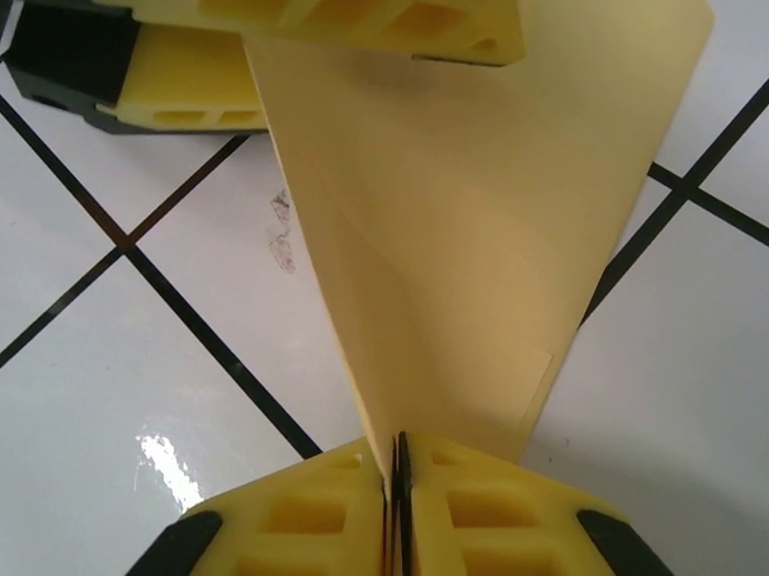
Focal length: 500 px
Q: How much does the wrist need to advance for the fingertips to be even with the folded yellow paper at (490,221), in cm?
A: Approx. 4.0 cm.
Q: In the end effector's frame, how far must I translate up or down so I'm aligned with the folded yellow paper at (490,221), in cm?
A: Move the gripper 3.3 cm up.
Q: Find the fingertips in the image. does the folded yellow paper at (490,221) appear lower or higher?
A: The folded yellow paper at (490,221) is higher in the image.
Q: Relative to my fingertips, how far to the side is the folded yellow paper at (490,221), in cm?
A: My estimate is 2.1 cm to the right.
